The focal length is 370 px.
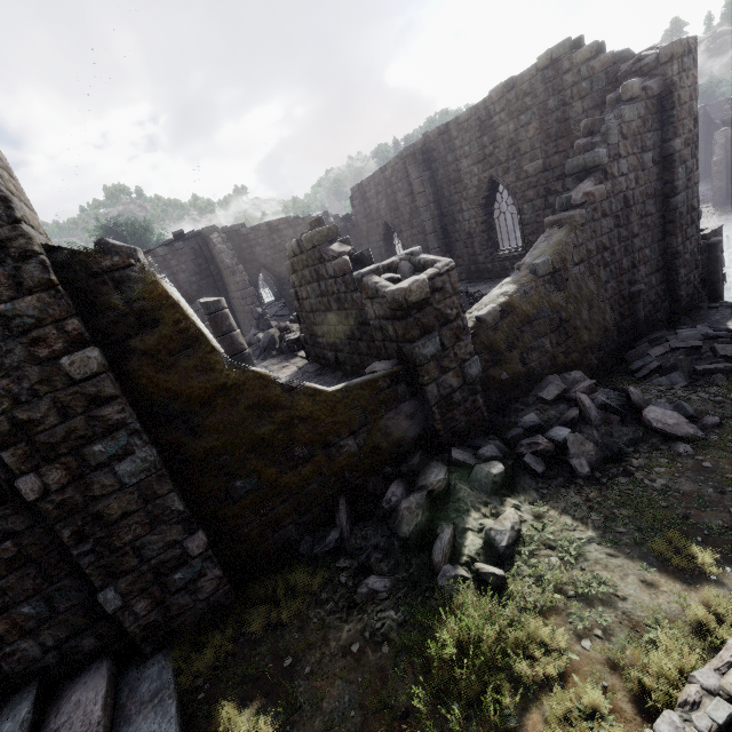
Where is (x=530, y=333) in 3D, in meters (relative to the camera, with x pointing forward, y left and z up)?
(8.55, -3.84, 0.76)

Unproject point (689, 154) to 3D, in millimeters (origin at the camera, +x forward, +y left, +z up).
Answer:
(10172, -8980, 5865)

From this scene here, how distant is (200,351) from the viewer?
204 inches

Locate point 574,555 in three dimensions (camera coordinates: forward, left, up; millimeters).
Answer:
(4906, -2798, -2537)

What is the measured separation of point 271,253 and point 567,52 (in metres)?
18.4

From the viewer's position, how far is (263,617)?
16.9ft

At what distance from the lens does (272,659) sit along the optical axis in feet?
15.5

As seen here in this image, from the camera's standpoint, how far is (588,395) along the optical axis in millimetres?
7781

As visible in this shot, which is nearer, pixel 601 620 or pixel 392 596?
pixel 601 620

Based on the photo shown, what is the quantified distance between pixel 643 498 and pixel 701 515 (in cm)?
66

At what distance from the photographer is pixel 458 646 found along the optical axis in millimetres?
4262

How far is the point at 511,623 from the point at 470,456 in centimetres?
282

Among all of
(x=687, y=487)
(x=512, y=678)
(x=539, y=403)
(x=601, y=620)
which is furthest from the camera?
(x=539, y=403)

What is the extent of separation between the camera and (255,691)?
174 inches

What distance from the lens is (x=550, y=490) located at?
6250 mm

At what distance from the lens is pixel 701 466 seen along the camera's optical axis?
19.7 ft

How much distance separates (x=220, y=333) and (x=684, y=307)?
13.5 meters

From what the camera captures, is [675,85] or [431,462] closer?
[431,462]

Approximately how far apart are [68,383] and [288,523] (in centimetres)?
379

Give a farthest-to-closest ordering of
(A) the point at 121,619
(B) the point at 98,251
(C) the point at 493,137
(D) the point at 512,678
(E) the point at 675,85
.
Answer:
(C) the point at 493,137, (E) the point at 675,85, (A) the point at 121,619, (B) the point at 98,251, (D) the point at 512,678

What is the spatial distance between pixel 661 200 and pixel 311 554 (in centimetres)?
1291

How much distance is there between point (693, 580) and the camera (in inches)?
169

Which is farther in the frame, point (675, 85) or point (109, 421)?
point (675, 85)
